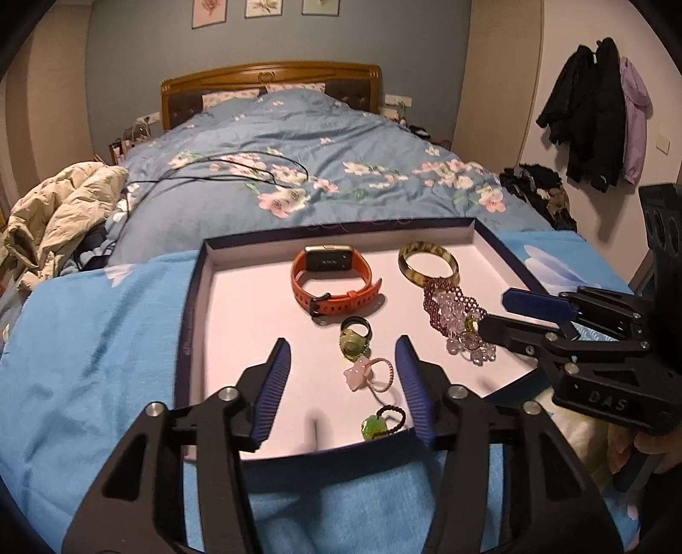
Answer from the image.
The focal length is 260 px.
Seen from the camera, the bed at pixel 298,170 lies at a depth of 0.73 m.
Of the wooden headboard at pixel 273,77 and the orange watch at pixel 333,283, the one farther from the camera is the wooden headboard.
Seen from the camera, the shallow navy-rimmed tray at pixel 194,298 lies at a depth of 0.17 m.
The z-distance from the camera to the point at 550,194 is 1.15 m.
As the crow flies, the wooden headboard at pixel 273,77 to the orange watch at pixel 333,283 is 2.09 m.
The 3D distance between the point at 260,200 and the shallow navy-rimmed tray at pixel 194,298 comes to 0.33 m.
The distance separating the point at 541,328 and the point at 159,137 is roughly 2.58 m.
The point at 274,90 is at a depth of 1.54 m.
